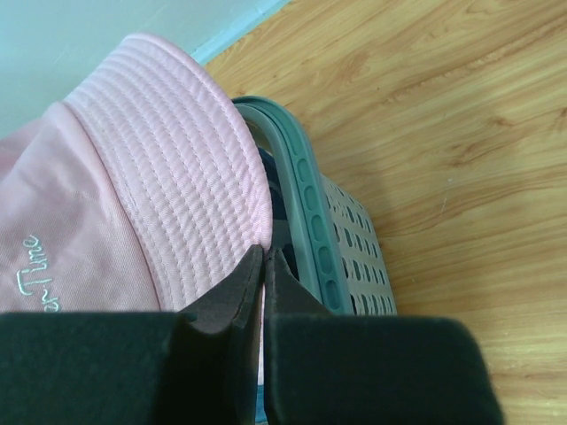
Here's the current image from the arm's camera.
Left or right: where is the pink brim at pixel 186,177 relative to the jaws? left
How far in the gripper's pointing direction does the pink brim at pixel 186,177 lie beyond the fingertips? around 42 millimetres
